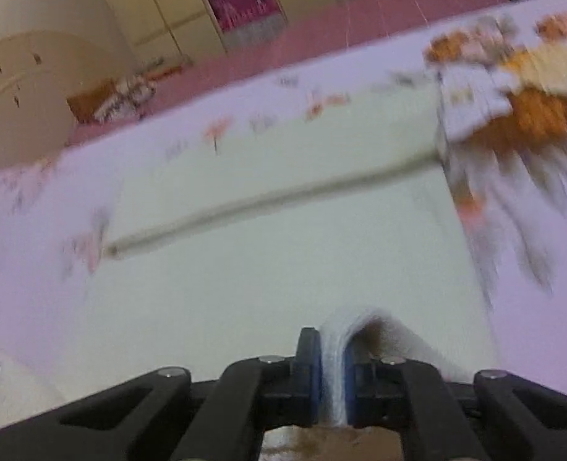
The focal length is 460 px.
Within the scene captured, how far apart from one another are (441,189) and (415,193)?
0.02m

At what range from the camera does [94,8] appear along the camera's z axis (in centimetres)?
249.7

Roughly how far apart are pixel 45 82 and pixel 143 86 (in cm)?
53.7

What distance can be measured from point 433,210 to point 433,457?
30.0cm

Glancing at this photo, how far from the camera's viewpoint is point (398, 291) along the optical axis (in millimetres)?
298

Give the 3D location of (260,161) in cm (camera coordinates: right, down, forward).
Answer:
(-2.6, -7.7, 51.4)

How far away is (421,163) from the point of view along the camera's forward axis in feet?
1.25

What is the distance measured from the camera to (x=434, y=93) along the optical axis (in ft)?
1.51

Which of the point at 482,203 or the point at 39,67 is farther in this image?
the point at 39,67

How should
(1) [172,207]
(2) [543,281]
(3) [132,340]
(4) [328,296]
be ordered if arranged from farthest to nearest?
(1) [172,207], (3) [132,340], (4) [328,296], (2) [543,281]

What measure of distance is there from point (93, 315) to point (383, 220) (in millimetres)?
293

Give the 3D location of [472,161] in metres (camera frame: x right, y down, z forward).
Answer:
(0.163, -0.061, 0.375)

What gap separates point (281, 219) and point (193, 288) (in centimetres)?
9.8

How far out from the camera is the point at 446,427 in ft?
0.22

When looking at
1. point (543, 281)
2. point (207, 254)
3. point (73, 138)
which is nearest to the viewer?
point (543, 281)

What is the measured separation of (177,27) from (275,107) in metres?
2.49

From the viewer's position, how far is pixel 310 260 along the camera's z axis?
360mm

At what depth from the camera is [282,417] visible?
9.4cm

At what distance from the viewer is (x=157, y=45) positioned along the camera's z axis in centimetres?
282.2

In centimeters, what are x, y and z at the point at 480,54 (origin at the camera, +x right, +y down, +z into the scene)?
(24.7, -22.8, 52.1)

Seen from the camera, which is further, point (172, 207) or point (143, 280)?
point (172, 207)

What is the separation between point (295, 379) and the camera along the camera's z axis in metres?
0.10

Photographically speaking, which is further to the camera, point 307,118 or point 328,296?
point 307,118
